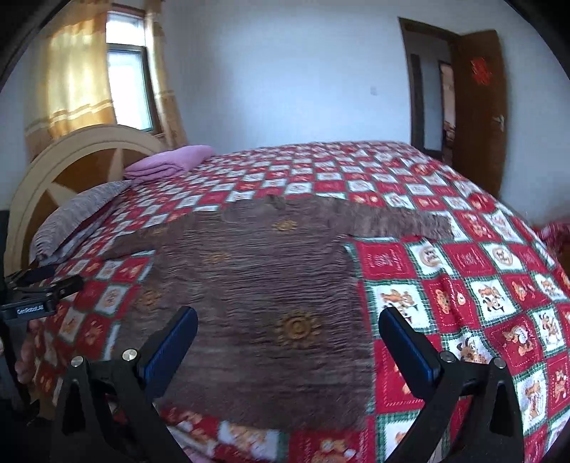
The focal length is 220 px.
Prompt: Please estimate how far the spot at pixel <224, 412> lies from the spot at pixel <214, 77>. [feet] Number only.
Response: 8.6

Prompt: How far off is the spot at pixel <173, 84> from whoever took this picture? [feet] Number only.
Response: 4.7

Prompt: Nearer to camera: the spot at pixel <224, 412>, or the spot at pixel <315, 126>?
Response: spot at pixel <224, 412>

Prompt: What is the depth value of the spot at pixel <342, 328>? [feet] Number only.
Response: 0.8

Prompt: I want the one farther from the camera, the spot at pixel <408, 171> or the spot at pixel <175, 80>.
Response: spot at pixel <175, 80>

Prompt: Between the spot at pixel <175, 80> and the spot at pixel <408, 171>, how far is it? [feet] Number only.
Response: 7.1

